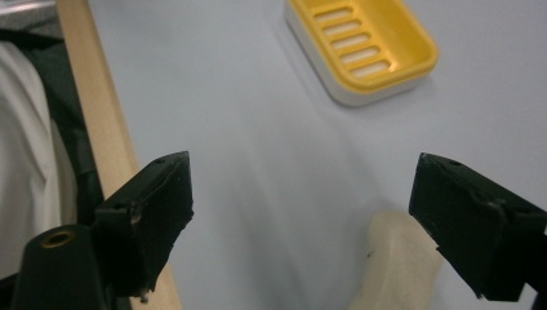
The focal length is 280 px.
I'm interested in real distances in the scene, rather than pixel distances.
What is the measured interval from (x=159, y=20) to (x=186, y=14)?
0.025 metres

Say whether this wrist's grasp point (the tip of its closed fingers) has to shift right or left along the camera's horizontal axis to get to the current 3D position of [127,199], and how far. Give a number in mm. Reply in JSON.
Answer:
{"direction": "left", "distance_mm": 40}

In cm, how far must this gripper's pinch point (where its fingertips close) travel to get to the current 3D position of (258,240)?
9.8

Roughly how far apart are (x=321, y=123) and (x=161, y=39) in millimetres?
161

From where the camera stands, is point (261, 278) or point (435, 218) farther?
point (261, 278)

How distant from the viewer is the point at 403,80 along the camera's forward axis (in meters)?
0.219

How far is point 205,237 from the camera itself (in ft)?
0.630

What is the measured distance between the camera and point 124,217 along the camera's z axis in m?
0.056

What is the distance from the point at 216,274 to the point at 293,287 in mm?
52

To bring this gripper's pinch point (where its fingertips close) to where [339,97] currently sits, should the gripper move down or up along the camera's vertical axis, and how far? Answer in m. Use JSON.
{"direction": "up", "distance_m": 0.055}

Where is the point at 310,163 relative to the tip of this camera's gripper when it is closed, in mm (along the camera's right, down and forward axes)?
(21, -2, 107)

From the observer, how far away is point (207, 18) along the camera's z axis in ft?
0.865

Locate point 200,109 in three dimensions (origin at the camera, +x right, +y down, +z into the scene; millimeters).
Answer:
(-58, -38, 228)

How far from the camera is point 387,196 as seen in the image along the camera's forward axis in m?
0.215

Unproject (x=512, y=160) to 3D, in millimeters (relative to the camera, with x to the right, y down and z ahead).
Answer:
(206, 4, 238)

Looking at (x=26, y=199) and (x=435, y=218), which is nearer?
(x=435, y=218)

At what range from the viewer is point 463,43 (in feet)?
0.935

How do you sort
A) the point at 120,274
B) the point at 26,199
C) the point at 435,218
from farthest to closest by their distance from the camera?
the point at 26,199, the point at 435,218, the point at 120,274

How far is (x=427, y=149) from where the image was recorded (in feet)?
0.768

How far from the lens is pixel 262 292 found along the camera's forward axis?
0.183 m

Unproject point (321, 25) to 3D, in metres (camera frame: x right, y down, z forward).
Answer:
(0.046, -0.121, 0.258)

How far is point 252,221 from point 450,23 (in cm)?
29.1

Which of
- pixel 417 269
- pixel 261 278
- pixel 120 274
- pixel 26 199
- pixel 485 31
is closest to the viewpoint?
pixel 120 274

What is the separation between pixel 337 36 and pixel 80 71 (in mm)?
224

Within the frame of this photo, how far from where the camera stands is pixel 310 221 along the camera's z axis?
0.665 feet

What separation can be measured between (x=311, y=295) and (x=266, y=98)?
0.502ft

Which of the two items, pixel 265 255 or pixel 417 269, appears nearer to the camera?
pixel 417 269
